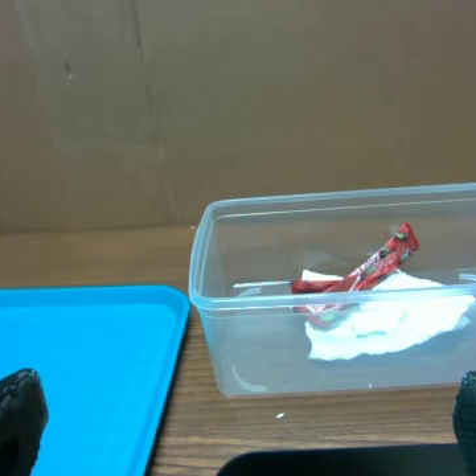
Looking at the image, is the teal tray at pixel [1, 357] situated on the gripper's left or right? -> left
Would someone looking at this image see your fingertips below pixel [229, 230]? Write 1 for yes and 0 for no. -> 1
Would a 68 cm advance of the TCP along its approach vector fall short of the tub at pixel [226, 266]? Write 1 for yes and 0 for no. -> 0
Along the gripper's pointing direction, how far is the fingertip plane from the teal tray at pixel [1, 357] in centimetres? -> 24.1
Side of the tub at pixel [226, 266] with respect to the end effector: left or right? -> left
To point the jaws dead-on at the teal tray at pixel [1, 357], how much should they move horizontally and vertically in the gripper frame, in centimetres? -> left by 23.1 / down by 19.7
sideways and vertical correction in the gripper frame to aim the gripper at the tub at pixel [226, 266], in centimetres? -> left by 2.5 / down by 15.1
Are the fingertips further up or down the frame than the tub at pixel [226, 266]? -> down
